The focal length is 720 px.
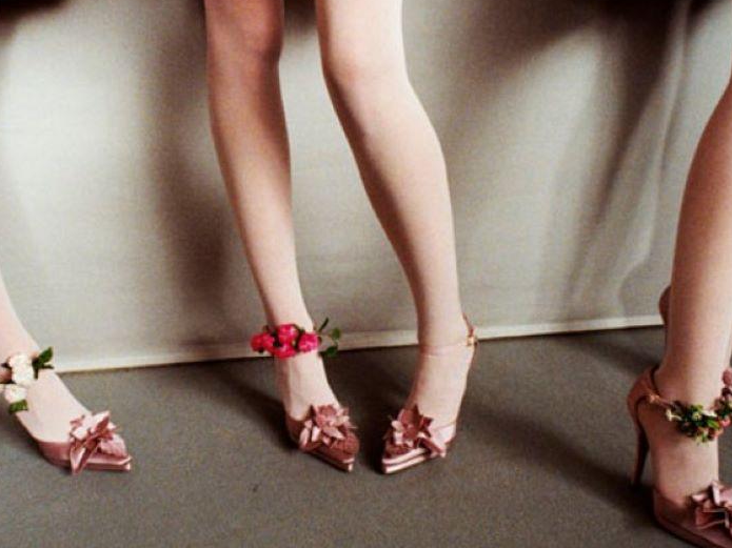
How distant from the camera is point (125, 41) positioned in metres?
1.02

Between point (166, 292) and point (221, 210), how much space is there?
0.17 m

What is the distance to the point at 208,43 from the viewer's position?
2.92ft

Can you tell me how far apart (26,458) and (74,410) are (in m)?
0.11

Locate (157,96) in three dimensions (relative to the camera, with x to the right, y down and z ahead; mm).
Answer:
(-319, -272, 1062)

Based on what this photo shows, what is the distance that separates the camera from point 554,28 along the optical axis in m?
1.14

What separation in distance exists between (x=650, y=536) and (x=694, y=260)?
34cm

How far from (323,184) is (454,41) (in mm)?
297

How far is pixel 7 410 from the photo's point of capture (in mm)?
1091

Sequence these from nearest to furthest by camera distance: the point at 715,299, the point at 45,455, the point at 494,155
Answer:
the point at 715,299 → the point at 45,455 → the point at 494,155

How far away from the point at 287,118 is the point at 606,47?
0.51m

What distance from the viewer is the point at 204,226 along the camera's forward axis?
1.15 meters

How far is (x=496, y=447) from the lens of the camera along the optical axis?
3.44 feet

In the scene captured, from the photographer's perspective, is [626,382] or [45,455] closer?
[45,455]

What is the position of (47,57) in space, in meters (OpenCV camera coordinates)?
(-0.47, -0.32, 1.01)

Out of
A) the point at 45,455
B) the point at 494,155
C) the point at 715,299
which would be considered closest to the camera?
the point at 715,299

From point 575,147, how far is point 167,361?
2.56 feet

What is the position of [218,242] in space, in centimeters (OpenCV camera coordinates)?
(-25, -5, 117)

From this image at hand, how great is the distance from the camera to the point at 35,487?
0.94 metres

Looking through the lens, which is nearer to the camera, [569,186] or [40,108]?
[40,108]

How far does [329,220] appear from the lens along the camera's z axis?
1187 millimetres

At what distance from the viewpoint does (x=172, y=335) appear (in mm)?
1220
